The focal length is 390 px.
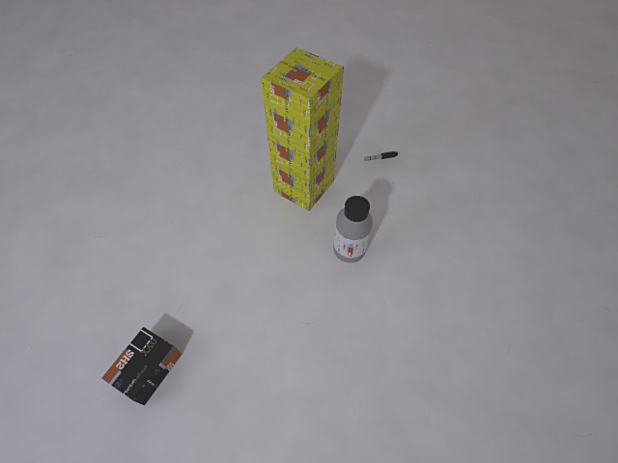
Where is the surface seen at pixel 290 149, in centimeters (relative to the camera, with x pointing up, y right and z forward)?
(10.5, -2.4, 49.6)

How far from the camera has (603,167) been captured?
0.634m

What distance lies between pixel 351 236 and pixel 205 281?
207 millimetres

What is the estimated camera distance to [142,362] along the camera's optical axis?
0.433 meters

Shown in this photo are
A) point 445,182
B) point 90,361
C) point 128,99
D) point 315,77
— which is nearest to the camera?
point 315,77

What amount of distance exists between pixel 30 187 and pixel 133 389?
392mm

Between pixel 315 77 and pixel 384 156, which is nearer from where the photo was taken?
pixel 315 77

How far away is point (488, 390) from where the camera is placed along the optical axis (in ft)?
1.483

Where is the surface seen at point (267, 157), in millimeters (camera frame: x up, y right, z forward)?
(122, -68, 642)

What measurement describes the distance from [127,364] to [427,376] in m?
0.343

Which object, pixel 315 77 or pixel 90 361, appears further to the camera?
pixel 90 361

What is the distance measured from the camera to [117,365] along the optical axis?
431 millimetres

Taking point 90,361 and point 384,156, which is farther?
point 384,156

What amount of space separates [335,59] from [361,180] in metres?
0.316

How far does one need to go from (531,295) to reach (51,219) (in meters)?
0.686

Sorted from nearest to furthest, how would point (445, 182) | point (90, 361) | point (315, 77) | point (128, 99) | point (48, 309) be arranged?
1. point (315, 77)
2. point (90, 361)
3. point (48, 309)
4. point (445, 182)
5. point (128, 99)

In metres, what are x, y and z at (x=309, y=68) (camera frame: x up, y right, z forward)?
(0.183, 0.001, 0.438)

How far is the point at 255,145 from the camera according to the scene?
0.657 metres

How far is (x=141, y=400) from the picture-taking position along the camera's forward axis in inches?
16.89

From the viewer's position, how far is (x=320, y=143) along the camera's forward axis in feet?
1.612

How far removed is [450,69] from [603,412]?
0.619 meters

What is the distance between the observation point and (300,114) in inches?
17.15

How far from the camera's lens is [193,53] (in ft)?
2.599
